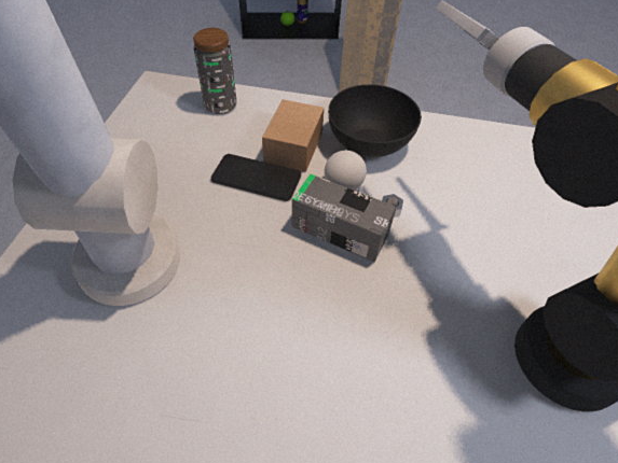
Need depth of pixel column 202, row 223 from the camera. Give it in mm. ~697mm
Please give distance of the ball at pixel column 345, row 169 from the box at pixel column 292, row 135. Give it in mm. ~112mm
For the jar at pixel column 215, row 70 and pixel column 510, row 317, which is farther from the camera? the jar at pixel column 215, row 70
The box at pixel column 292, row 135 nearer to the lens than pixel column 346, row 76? yes
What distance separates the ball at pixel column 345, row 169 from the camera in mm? ~693mm
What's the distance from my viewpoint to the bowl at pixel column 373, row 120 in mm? ~837mm
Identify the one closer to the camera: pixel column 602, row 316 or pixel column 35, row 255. pixel column 602, row 316
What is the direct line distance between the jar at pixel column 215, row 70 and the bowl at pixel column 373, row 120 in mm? ~298mm
